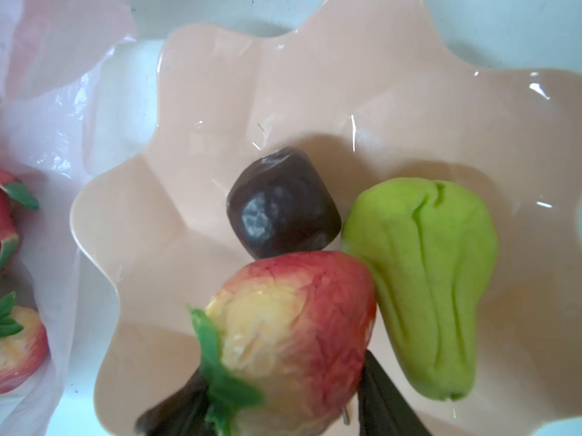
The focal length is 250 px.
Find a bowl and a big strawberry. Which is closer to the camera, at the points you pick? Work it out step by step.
Bowl: pixel (428, 99), depth ≈ 12.9 cm
Big strawberry: pixel (295, 326), depth ≈ 7.9 cm
Compare the depths: 7.9 < 12.9
Closer to the camera: big strawberry
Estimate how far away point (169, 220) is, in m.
0.156
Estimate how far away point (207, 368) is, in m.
0.079
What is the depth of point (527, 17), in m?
0.162
